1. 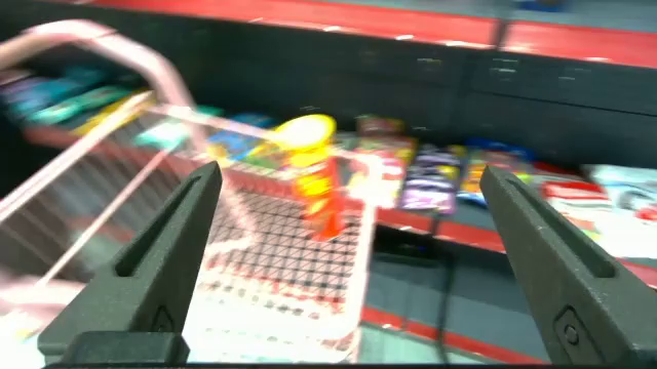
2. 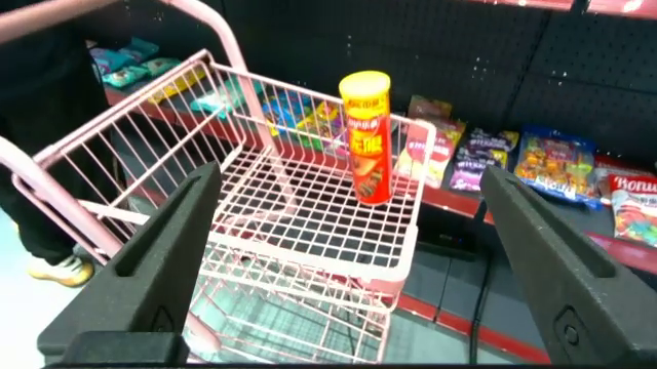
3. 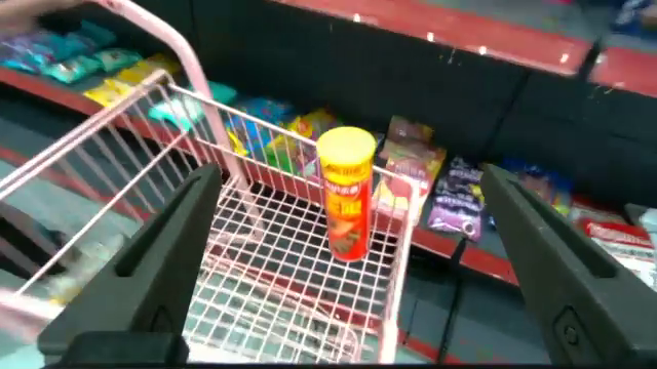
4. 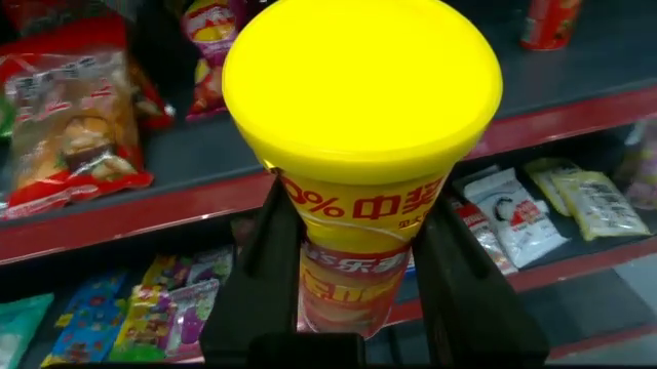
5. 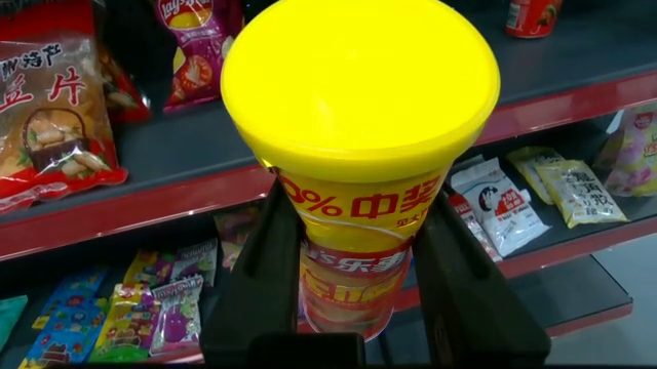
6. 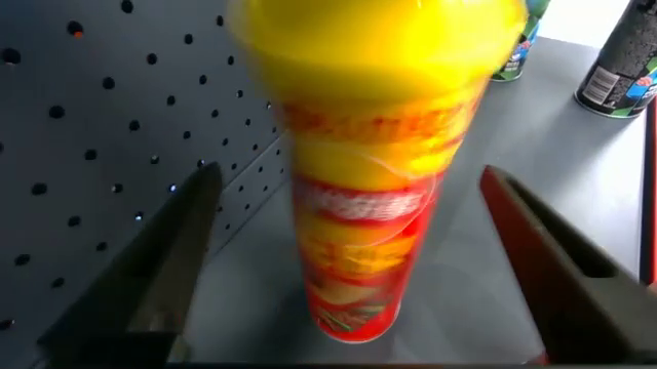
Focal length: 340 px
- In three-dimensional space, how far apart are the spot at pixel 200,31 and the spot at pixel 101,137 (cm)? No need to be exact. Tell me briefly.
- Roughly 9cm in a straight line.
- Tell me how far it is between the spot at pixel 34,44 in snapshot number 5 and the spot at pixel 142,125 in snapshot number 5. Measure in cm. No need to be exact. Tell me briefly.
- Somewhere around 14cm.
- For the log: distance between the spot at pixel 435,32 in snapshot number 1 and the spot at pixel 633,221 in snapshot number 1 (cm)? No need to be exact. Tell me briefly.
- roughly 61cm
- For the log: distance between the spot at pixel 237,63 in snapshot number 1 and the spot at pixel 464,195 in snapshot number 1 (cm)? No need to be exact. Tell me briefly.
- ~72cm
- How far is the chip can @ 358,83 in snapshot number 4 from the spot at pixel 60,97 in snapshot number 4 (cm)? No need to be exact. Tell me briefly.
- Just about 50cm.
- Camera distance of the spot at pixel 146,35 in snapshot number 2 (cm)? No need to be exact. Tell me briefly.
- Roughly 121cm.
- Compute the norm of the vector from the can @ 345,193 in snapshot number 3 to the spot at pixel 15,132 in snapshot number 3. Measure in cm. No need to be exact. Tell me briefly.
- approx 183cm
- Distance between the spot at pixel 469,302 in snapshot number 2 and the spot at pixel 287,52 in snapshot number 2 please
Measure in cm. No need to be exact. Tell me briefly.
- About 92cm apart.
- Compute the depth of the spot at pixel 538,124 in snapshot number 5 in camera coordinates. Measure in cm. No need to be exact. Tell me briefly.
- I'd say 41cm.
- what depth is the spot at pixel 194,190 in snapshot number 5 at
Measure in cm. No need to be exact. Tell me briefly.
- Its depth is about 37cm.
